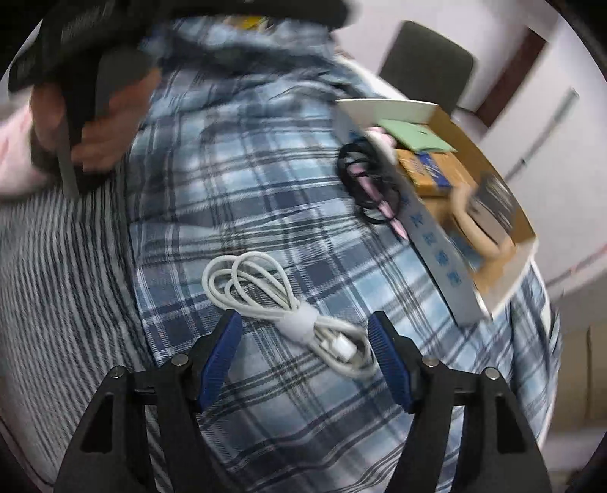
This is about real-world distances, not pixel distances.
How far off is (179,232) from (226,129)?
0.134 metres

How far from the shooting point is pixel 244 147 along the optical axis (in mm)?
202

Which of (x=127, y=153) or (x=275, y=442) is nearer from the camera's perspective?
(x=275, y=442)

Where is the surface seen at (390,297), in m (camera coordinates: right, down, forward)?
(0.067, 0.033, 0.166)

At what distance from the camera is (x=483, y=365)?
0.152m

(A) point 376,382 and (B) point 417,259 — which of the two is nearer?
(A) point 376,382

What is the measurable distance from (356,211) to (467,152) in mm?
218

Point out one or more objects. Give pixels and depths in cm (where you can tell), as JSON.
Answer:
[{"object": "bundled white cable", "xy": [296, 311]}, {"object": "blue plaid shirt", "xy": [243, 197], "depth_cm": 17.8}, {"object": "shallow cardboard box", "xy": [436, 262], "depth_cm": 16.9}]

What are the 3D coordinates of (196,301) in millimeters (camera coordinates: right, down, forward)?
(-68, 31, 138)

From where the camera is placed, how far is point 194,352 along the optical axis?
0.078 metres

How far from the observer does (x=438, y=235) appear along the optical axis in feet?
0.515

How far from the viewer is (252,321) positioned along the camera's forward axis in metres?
0.141

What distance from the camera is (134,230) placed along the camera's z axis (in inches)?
5.45

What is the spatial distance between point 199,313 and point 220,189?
100 mm

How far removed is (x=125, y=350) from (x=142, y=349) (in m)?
0.011

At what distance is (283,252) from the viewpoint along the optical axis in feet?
0.517

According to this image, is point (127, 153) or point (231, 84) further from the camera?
point (231, 84)

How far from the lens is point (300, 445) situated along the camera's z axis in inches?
4.24
